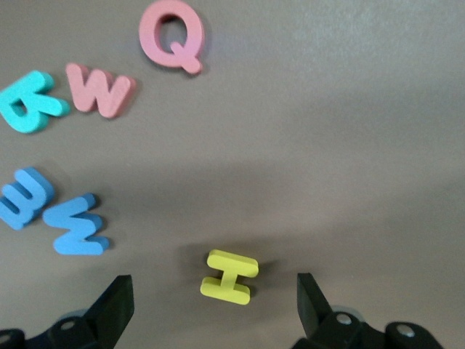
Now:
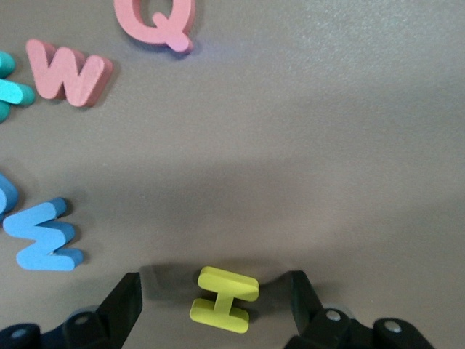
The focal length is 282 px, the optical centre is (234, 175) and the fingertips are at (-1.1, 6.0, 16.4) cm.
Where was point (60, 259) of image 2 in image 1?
[90, 245]
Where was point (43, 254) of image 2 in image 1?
[76, 241]
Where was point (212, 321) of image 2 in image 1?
[219, 295]
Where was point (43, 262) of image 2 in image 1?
[77, 248]
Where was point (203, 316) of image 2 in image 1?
[211, 291]
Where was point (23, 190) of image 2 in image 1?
[58, 187]
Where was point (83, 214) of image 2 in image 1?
[109, 206]
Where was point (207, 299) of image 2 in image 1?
[215, 277]
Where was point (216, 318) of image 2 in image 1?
[222, 292]
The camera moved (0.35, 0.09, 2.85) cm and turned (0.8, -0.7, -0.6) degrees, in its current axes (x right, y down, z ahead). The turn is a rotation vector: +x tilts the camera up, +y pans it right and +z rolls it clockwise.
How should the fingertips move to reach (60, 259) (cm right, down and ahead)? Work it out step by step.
Same point in image 1: (90, 245)
Lens distortion: small
Corrected for the turn = (90, 245) rotated by (-0.8, 0.7, 0.6) degrees = (93, 247)
Parallax in x = 93 - 60 = 33 px
Pixels from centre = 93 - 234 = -141 px
Depth = (focal length × move right - pixels from centre × move ahead) / parallax = (282 × 0.35 - (-141) × 2.85) / 33 = (98.7 - (-401.85)) / 33 = 500.55 / 33 = 15.2 cm
Right of the camera = (x - centre x) × depth / focal length = (60 - 234) × 15.2 / 282 = -9.4 cm
Down from the camera = (y - centre y) × depth / focal length = (259 - 175) × 15.2 / 282 = 4.5 cm
From the fingertips = (right, down, depth) - fingertips = (-9.4, 4.5, 15.2) - (-1.1, 6.0, 16.4) = (-8.3, -1.5, -1.2) cm
Between the fingers? no
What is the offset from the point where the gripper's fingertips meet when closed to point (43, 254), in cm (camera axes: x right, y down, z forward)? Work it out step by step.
Same point in image 1: (76, 241)
Lens distortion: small
Corrected for the turn = (76, 241) rotated by (-0.8, 0.7, 0.6) degrees = (79, 243)
Parallax in x = 79 - 43 = 36 px
Pixels from centre = 79 - 234 = -155 px
Depth = (focal length × move right - pixels from centre × move ahead) / parallax = (282 × 0.35 - (-155) × 2.85) / 36 = (98.7 - (-441.75)) / 36 = 540.45 / 36 = 15.0 cm
Right of the camera ≈ -10.3 cm
Down from the camera ≈ 4.3 cm
From the fingertips = (right, down, depth) - fingertips = (-10.3, 4.3, 15.0) - (-1.1, 6.0, 16.4) = (-9.2, -1.7, -1.4) cm
Between the fingers? no
